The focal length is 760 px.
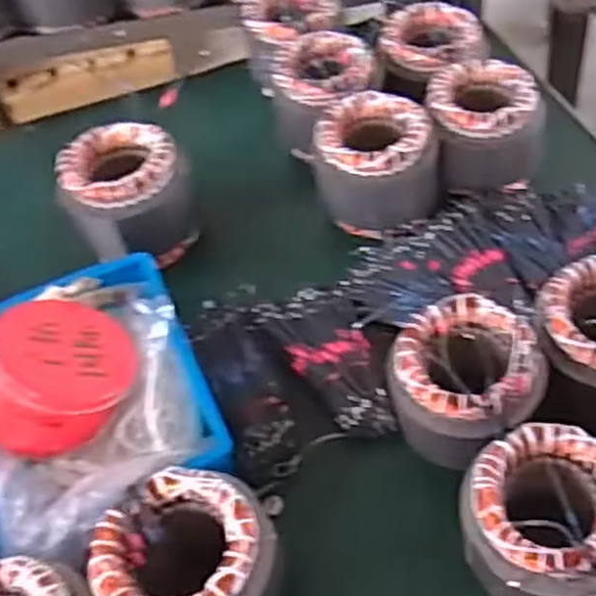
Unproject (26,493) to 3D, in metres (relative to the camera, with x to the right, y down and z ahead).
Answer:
(-0.243, 0.179, 0.742)

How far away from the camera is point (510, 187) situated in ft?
3.249

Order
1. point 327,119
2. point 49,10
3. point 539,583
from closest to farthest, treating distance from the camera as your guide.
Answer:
1. point 539,583
2. point 327,119
3. point 49,10

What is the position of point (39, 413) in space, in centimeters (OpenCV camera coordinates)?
(-23.7, 10.8, 75.9)

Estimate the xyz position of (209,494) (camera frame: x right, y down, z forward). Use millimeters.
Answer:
(-72, 168, 669)

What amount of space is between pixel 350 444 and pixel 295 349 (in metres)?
0.122

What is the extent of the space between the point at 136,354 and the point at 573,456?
1.486 ft

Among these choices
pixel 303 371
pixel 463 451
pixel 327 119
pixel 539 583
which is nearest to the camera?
pixel 539 583

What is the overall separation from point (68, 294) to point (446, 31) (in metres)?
0.588

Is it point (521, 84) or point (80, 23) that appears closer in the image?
point (521, 84)

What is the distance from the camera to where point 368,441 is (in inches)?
32.56

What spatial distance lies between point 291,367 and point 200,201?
0.294m

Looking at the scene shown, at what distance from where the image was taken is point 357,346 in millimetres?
861

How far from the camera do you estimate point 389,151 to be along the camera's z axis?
890 mm

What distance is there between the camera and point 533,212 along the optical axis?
928 mm

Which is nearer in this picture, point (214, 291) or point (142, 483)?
point (142, 483)

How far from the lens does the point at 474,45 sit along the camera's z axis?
101.5 centimetres

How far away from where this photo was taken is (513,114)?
91.3 centimetres

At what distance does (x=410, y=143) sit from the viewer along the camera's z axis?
0.891 meters

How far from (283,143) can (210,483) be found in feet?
2.151

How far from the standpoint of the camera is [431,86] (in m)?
0.979

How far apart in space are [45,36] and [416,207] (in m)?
0.746

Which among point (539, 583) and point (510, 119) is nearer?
point (539, 583)
